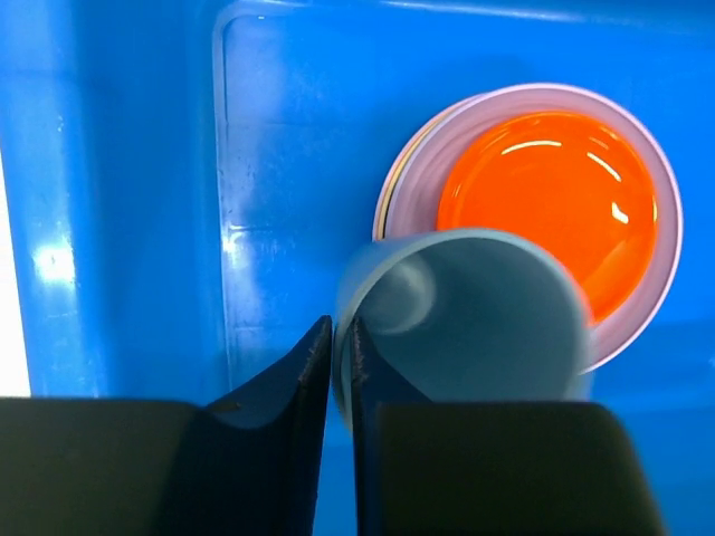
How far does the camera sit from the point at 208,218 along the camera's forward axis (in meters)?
0.289

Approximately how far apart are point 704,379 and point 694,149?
0.202 metres

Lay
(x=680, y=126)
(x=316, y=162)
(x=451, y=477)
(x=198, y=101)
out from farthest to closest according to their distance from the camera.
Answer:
1. (x=680, y=126)
2. (x=316, y=162)
3. (x=198, y=101)
4. (x=451, y=477)

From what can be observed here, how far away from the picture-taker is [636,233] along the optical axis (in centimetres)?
30.3

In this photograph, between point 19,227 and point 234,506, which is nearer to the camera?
point 234,506

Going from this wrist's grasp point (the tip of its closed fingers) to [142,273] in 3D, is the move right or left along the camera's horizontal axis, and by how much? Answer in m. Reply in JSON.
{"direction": "left", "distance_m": 0.095}

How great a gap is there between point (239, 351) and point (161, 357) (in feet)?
0.292

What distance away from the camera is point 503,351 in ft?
0.624

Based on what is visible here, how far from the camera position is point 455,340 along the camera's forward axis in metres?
0.215

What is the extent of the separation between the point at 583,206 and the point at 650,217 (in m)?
0.046

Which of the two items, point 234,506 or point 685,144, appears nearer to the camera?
point 234,506

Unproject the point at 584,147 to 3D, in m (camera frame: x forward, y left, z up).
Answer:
(0.290, -0.152, 0.083)

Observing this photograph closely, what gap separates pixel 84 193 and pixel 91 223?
0.011 m

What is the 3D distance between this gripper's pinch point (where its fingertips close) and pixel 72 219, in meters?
0.102

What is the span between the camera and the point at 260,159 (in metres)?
0.294

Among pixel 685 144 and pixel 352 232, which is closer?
pixel 352 232

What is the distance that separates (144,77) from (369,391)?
0.199 metres

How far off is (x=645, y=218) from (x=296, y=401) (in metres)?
0.310

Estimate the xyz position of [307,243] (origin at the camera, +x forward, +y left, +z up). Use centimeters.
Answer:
(30.8, 3.5, 2.0)

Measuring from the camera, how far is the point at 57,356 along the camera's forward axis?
0.158 meters

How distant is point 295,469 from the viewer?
0.064 meters

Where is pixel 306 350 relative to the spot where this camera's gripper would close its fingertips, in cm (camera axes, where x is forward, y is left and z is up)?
(-4.0, 0.7, -0.3)

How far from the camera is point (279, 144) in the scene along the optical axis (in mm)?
295

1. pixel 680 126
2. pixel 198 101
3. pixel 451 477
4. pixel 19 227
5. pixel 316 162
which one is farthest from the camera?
pixel 680 126

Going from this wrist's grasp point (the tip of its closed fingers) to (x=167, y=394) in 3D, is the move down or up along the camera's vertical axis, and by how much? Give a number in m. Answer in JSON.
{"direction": "down", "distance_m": 0.048}

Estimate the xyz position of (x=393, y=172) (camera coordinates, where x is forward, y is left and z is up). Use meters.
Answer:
(0.284, -0.023, 0.064)

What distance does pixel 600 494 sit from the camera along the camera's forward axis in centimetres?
3.0
